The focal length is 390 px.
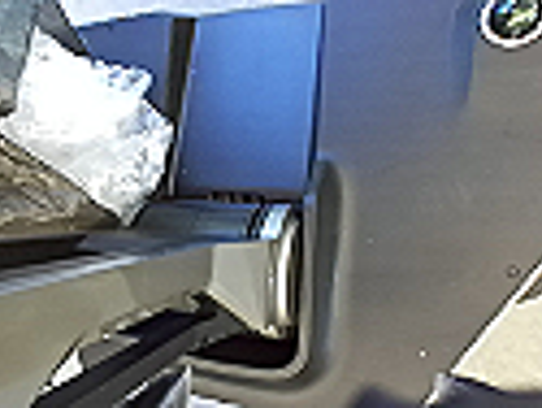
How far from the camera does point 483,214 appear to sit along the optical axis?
358 mm

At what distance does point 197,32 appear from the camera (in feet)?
1.559

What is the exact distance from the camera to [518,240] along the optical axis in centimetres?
34.9

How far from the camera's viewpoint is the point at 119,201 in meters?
0.359

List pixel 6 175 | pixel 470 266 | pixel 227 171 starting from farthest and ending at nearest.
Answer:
pixel 227 171 > pixel 470 266 > pixel 6 175

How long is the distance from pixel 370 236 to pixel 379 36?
19.3 centimetres

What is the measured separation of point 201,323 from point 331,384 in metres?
0.182

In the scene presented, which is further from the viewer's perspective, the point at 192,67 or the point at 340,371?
the point at 192,67

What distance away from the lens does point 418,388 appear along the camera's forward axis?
0.363m

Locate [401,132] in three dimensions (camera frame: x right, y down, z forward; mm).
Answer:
(123, -68, 377)

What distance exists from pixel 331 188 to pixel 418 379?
19.3 cm

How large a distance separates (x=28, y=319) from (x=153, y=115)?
0.303 metres

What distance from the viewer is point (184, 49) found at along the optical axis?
48.0cm

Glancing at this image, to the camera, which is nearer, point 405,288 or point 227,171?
point 405,288

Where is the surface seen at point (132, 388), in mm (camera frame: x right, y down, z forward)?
(-71, 95, 198)

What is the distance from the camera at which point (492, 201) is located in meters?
0.357

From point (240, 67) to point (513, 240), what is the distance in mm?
334

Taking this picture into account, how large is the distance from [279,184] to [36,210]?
23.2 cm

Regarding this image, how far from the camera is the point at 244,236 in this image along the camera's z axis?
33.4 centimetres

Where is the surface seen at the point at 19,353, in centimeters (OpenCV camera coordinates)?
(-9.2, 5.5, 14.1)

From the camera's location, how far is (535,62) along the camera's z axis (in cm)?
34.7

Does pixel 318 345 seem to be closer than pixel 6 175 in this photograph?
No

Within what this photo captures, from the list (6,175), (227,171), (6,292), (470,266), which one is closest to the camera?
(6,292)
